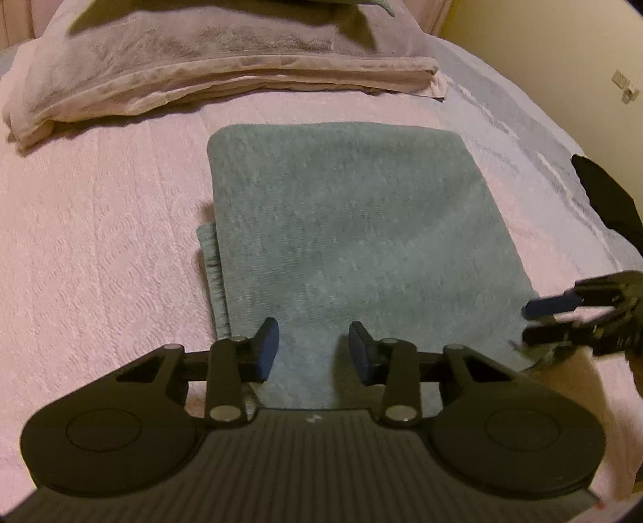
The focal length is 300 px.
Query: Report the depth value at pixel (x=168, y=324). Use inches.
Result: 7.1 inches
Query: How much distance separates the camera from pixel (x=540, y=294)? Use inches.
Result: 11.0 inches
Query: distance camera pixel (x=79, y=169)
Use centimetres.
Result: 23.2 centimetres
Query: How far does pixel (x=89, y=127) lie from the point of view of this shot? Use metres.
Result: 0.268 metres
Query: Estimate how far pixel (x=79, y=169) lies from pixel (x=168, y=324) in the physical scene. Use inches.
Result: 8.4 inches
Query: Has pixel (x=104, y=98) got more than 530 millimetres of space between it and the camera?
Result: no
